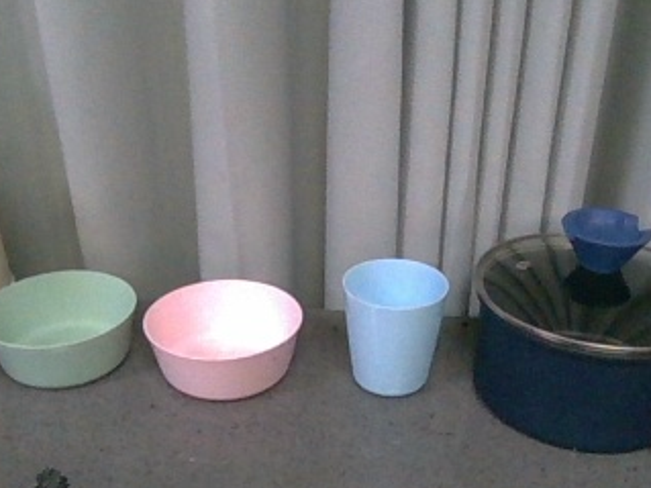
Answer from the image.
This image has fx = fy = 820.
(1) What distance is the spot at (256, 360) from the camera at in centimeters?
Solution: The distance between the lens and the spot at (256, 360) is 57.9 cm.
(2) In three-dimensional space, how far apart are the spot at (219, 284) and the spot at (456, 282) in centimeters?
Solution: Between the spot at (219, 284) and the spot at (456, 282), the distance is 19.9 cm.
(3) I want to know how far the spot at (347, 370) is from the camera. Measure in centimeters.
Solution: The depth of the spot at (347, 370) is 62.9 cm.
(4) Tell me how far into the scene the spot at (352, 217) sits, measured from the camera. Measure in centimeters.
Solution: From the viewpoint of this photo, the spot at (352, 217) is 66.6 cm away.
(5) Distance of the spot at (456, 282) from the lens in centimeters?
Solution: The spot at (456, 282) sits 68.9 cm from the camera.
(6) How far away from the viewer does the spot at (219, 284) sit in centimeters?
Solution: The distance between the lens and the spot at (219, 284) is 66.9 cm.
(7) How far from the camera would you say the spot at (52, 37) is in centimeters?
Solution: The camera is separated from the spot at (52, 37) by 62.0 cm.
